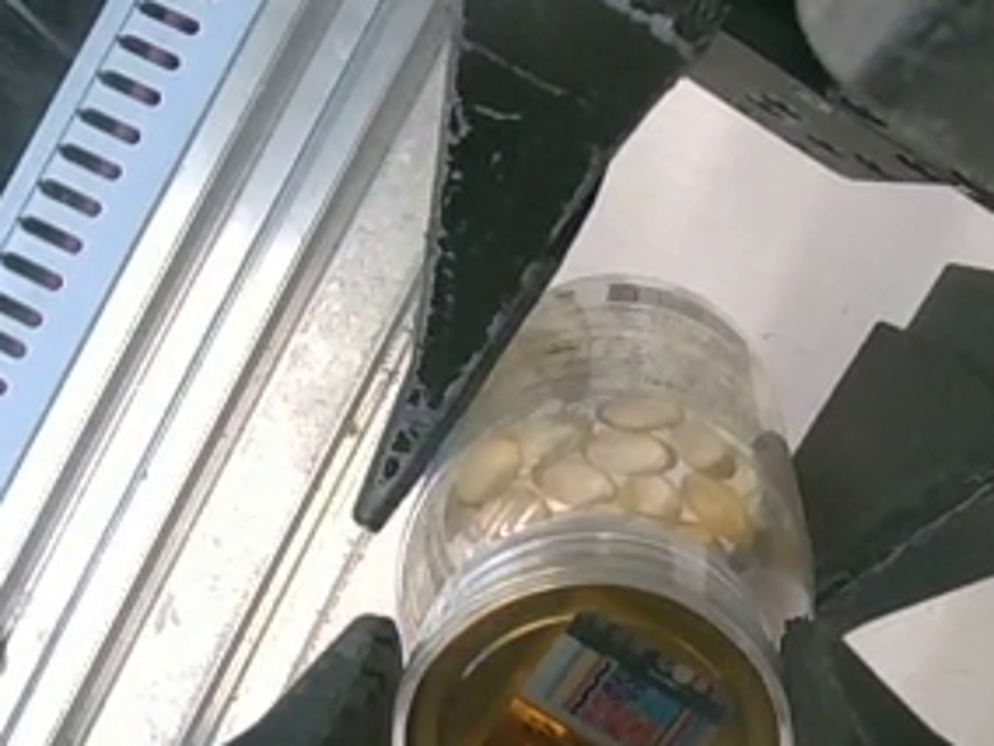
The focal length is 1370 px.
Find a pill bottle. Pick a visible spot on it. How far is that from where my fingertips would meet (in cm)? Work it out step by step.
Where the fingertips would meet: pixel (601, 655), depth ~ 14.9 cm
Pill bottle: pixel (603, 562), depth ~ 13.1 cm
Forward = object depth - fingertip depth = 13.1 - 14.9 = -1.8 cm
Right of the fingertips ~ 0.0 cm
Down from the fingertips ~ -1.1 cm
Straight-line distance = sqrt(forward**2 + right**2 + down**2) = sqrt((-1.8)**2 + 0.0**2 + (-1.1)**2) = 2.1 cm
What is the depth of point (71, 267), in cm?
35.4
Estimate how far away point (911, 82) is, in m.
0.060
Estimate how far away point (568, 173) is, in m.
0.136
